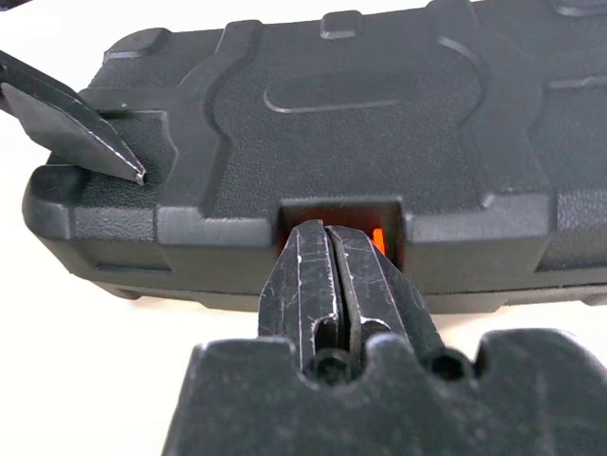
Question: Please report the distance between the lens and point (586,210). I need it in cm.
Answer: 10.5 centimeters.

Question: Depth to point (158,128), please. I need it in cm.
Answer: 14.5 centimeters.

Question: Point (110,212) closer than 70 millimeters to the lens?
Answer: No.

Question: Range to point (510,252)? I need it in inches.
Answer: 4.3 inches.

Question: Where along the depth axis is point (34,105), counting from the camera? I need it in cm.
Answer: 12.3 centimeters.

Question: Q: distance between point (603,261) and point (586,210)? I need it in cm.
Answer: 2.2 centimeters.

